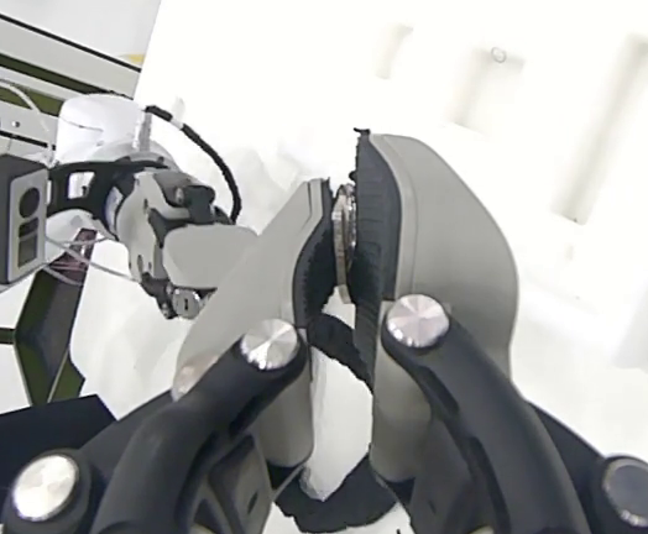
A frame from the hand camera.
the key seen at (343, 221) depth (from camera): 0.115 m
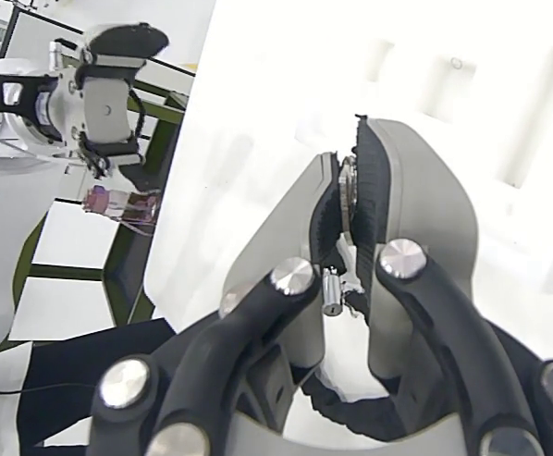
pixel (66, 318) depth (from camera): 3.304 m
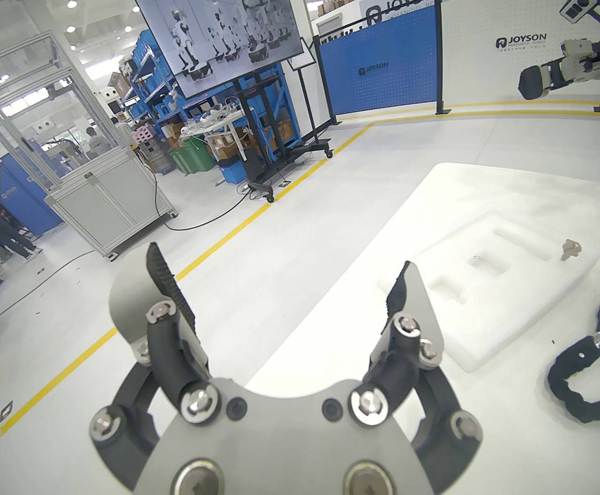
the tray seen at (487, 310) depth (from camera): 0.307 m
